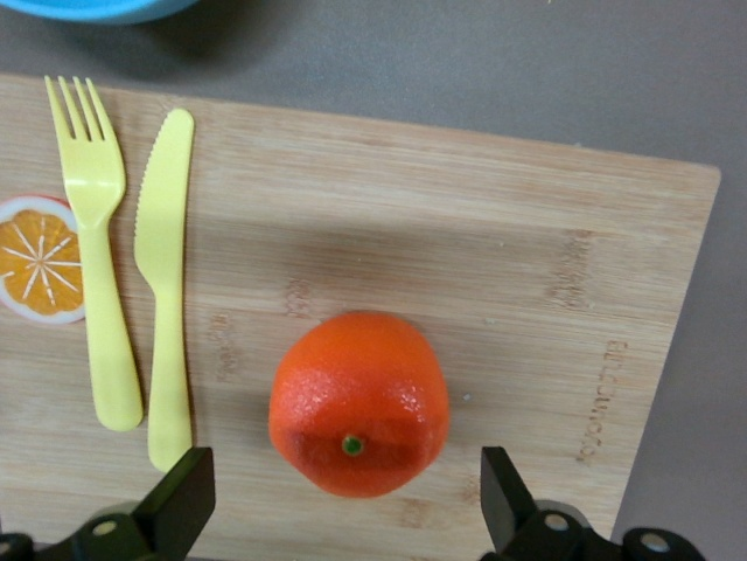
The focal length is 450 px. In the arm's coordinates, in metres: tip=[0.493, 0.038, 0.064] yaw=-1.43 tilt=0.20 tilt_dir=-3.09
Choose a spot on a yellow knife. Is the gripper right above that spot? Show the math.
Yellow knife: at (161, 203)
Where the gripper would land: (348, 456)
Offset right in the image: about -0.083 m
Offset up in the image: about 0.086 m
Image right, in the arm's axes = (cos(yaw), sin(yaw)) = (cos(-1.43), sin(-1.43)) = (0.140, -0.990)
Image up, in the arm's axes = (-sin(yaw), cos(yaw)) = (0.990, 0.140)
Move = offset right * image right + offset up * image up = -0.083 * (0.140, -0.990) + 0.086 * (0.990, 0.140) = (0.074, 0.094) m
New position = tip + move = (0.493, 0.038) + (0.074, 0.094) = (0.567, 0.132) m
Distance to move = sqrt(0.074^2 + 0.094^2) = 0.120 m
Lined up (within 0.02 m)? 0.120 >= 0.02, so no
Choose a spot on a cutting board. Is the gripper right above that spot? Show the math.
Cutting board: at (538, 260)
Where the gripper would land: (348, 456)
Offset right in the image: about 0.084 m
Offset up in the image: about 0.058 m
Image right, in the arm's axes = (cos(yaw), sin(yaw)) = (cos(-1.43), sin(-1.43)) = (0.140, -0.990)
Image up, in the arm's axes = (-sin(yaw), cos(yaw)) = (0.990, 0.140)
Move = offset right * image right + offset up * image up = 0.084 * (0.140, -0.990) + 0.058 * (0.990, 0.140) = (0.069, -0.075) m
New position = tip + move = (0.493, 0.038) + (0.069, -0.075) = (0.562, -0.037) m
Distance to move = sqrt(0.069^2 + (-0.075)^2) = 0.102 m
Lined up (within 0.02 m)? 0.102 >= 0.02, so no
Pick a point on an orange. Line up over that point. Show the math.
Orange: at (358, 400)
Where the gripper would land: (348, 456)
Offset right in the image: about 0.004 m
Offset up in the image: about 0.022 m
Image right, in the arm's axes = (cos(yaw), sin(yaw)) = (cos(-1.43), sin(-1.43)) = (0.140, -0.990)
Image up, in the arm's axes = (-sin(yaw), cos(yaw)) = (0.990, 0.140)
Move = offset right * image right + offset up * image up = 0.004 * (0.140, -0.990) + 0.022 * (0.990, 0.140) = (0.022, -0.001) m
New position = tip + move = (0.493, 0.038) + (0.022, -0.001) = (0.515, 0.037) m
Distance to move = sqrt(0.022^2 + (-0.001)^2) = 0.022 m
Lined up before moving (within 0.02 m)? 0.022 >= 0.02, so no
